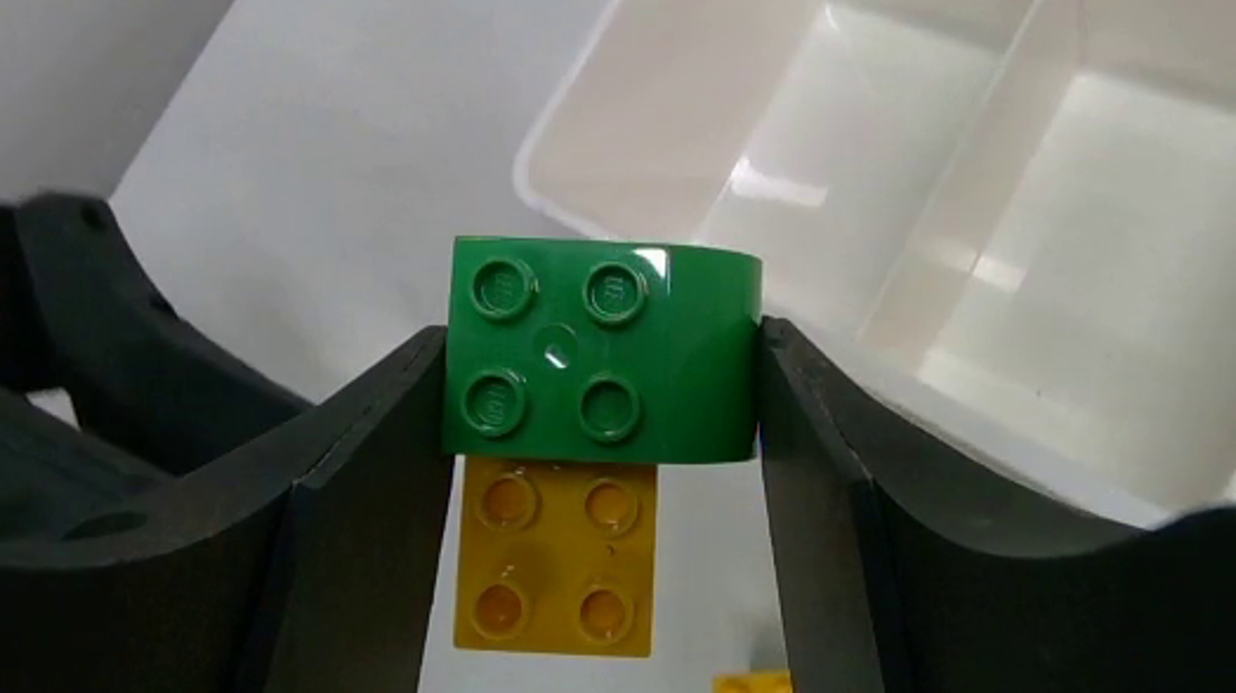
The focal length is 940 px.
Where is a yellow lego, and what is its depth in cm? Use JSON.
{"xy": [555, 536], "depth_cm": 13.2}
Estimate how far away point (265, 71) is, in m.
0.53
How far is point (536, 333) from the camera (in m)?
0.13
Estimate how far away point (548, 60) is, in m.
0.42
